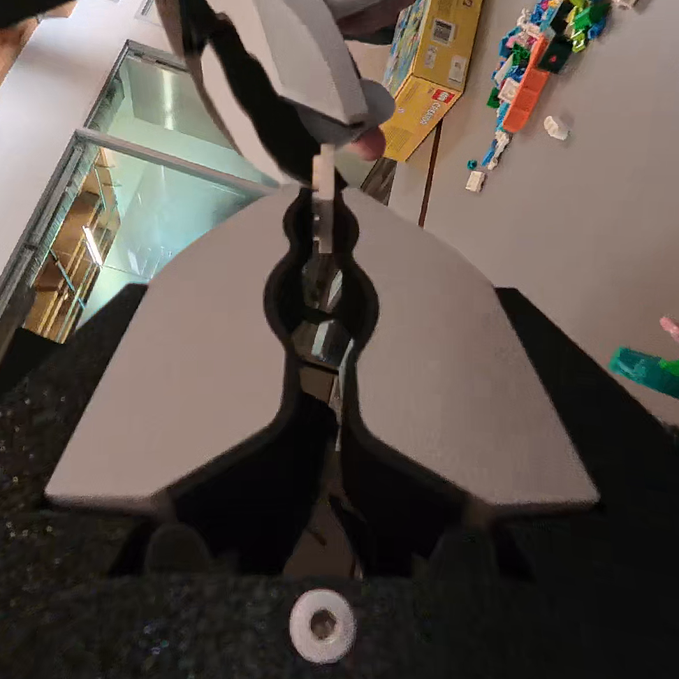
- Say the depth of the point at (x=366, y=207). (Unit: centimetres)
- 11.4 cm
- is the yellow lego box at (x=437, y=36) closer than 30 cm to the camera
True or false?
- false
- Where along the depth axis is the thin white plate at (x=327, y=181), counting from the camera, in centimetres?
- 12.9 cm
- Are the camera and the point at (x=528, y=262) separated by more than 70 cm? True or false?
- false
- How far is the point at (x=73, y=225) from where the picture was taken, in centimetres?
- 402.2 cm
